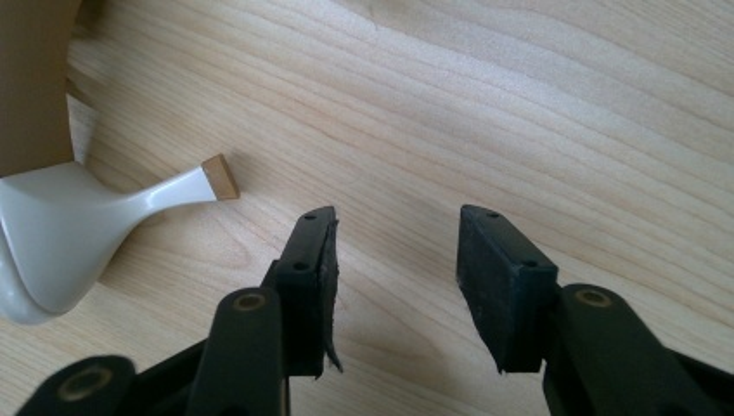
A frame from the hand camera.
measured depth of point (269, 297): 3 inches.
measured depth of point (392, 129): 5 inches.
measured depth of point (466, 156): 5 inches.
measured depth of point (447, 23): 5 inches.
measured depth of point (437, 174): 5 inches.
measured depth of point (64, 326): 6 inches.
